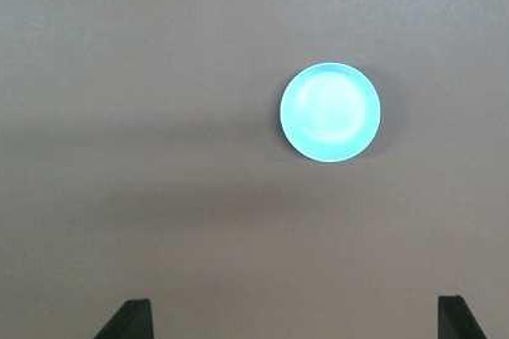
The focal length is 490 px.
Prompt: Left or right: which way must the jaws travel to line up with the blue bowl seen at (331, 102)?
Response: Right

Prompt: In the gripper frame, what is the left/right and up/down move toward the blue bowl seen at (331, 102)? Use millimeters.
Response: Right: 19 millimeters, up: 41 millimeters

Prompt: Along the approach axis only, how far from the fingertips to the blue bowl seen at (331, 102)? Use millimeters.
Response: 442 millimeters

